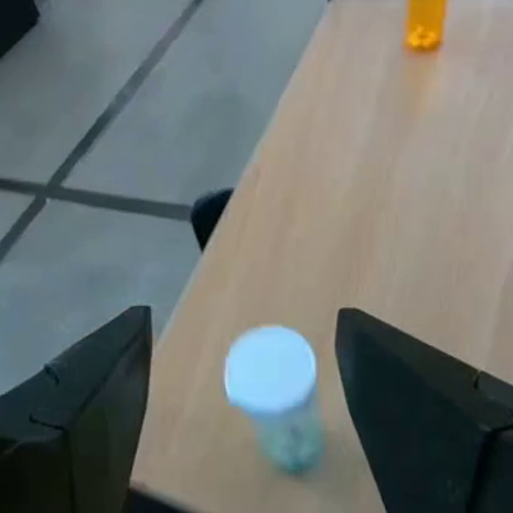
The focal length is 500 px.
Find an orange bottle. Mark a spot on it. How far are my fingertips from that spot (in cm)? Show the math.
Where the fingertips would meet: pixel (254, 332), depth ≈ 11.0 cm
Orange bottle: pixel (416, 28), depth ≈ 31.2 cm
Forward = object depth - fingertip depth = 31.2 - 11.0 = 20.2 cm
Right of the fingertips ≈ 12.2 cm
Down from the fingertips ≈ -15.8 cm
Total distance = √(forward² + right² + down²) = √(20.2² + 12.2² + (-15.8)²) = 28.4 cm
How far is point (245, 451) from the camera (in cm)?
18.1
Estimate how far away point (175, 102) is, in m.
2.088
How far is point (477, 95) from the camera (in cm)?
27.1
